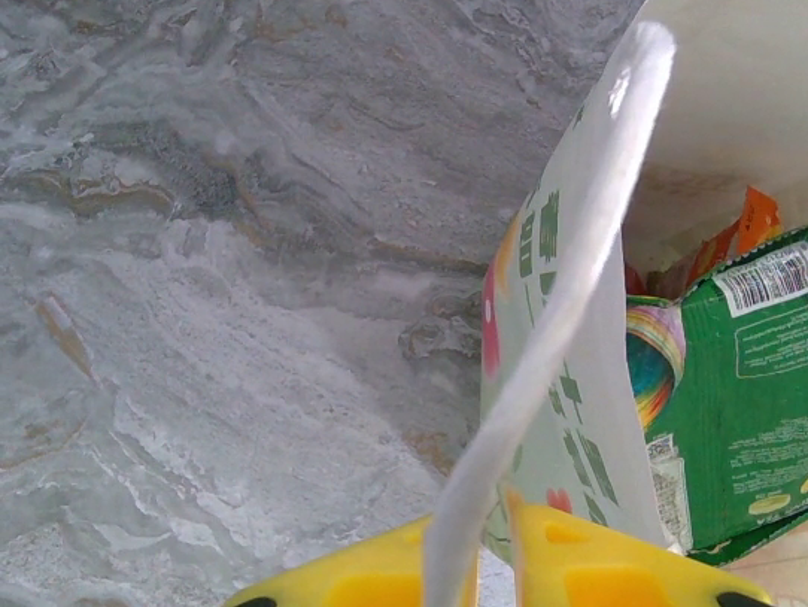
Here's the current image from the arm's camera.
Which way, right or left, should you tell someone standing in front of the camera and facing it to turn so the green packet at (723, 358) is straight ahead? left
Which direction of camera yaw, right or left, would take the green packet at (723, 358) farther from the middle of the image? left
